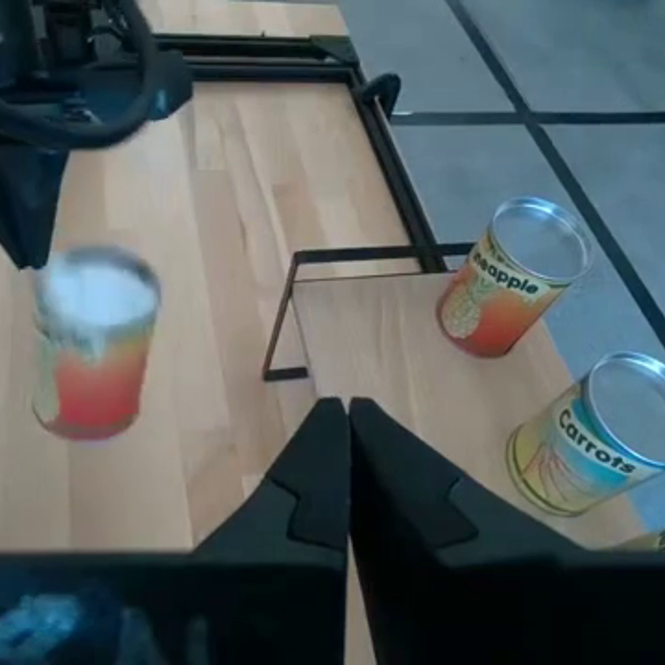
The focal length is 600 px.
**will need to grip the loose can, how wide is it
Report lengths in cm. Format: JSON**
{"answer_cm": 5.6}

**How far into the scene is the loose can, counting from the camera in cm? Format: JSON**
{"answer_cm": 30.5}

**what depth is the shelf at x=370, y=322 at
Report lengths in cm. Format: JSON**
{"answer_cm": 44.4}

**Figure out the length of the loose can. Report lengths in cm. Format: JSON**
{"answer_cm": 11.1}

